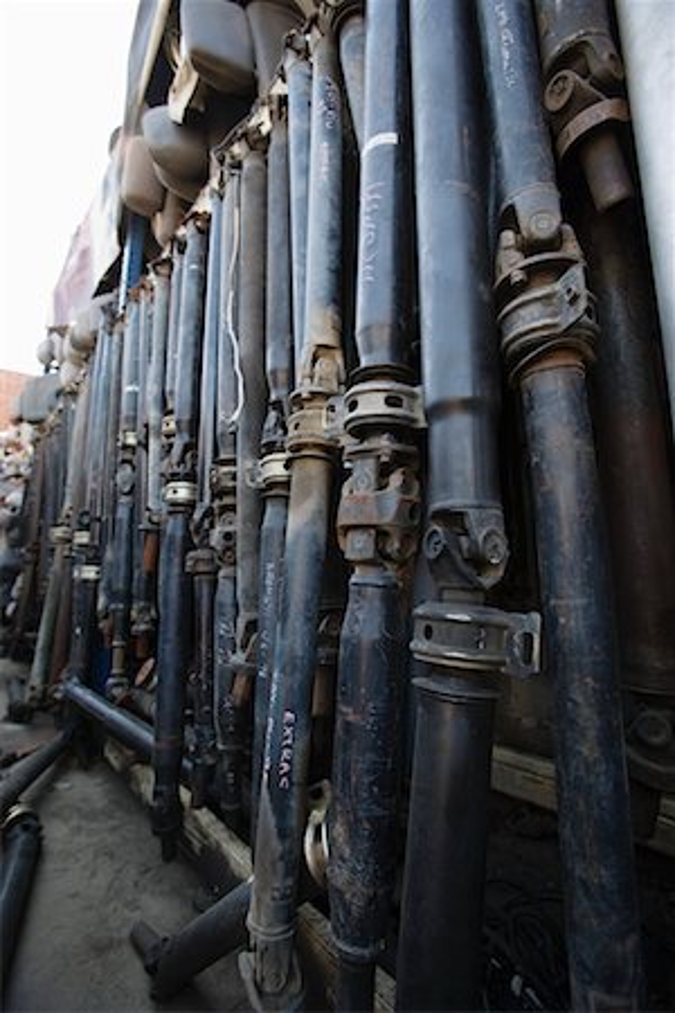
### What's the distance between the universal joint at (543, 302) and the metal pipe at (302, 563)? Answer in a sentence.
My estimate is 499 mm.

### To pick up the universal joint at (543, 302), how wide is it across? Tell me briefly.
111 mm, roughly.

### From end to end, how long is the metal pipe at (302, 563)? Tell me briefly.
Probably 1482 mm.

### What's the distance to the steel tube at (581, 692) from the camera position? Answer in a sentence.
The depth is 605 mm.

